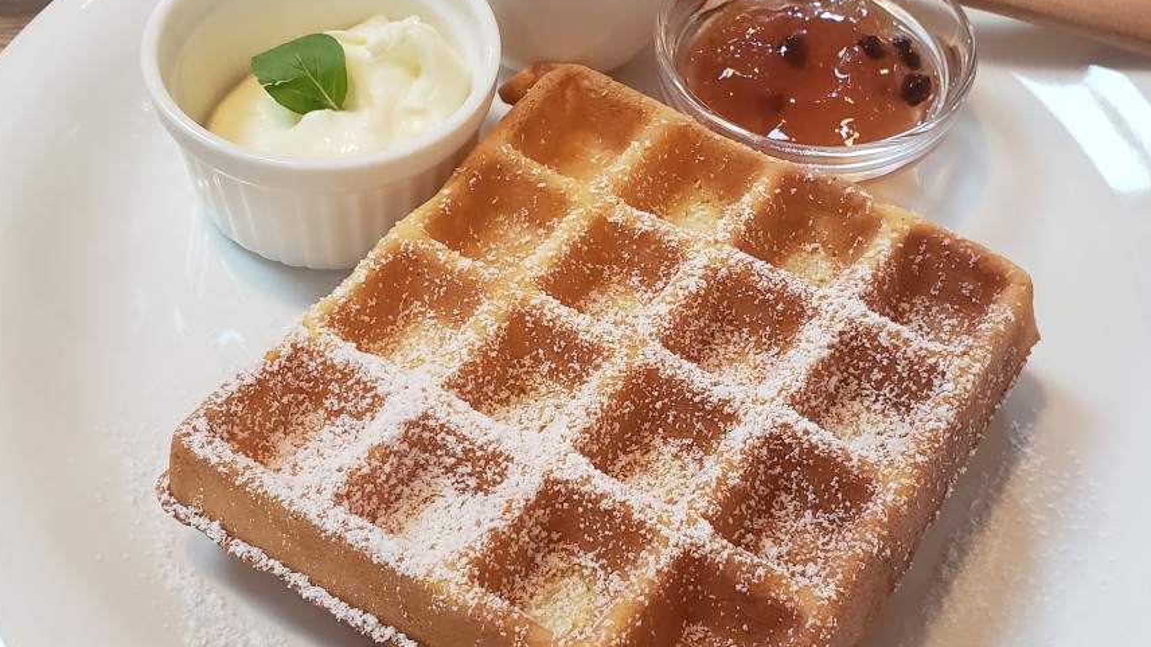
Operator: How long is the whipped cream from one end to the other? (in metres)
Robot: 0.045 m.
